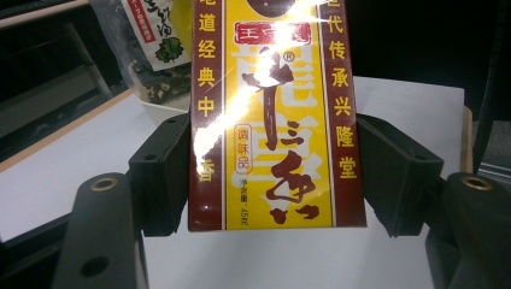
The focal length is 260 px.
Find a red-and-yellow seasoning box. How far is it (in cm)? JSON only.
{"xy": [275, 177], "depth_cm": 8.1}
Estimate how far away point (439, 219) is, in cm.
6.2
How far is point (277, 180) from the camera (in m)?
0.081
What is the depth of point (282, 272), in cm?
19.8
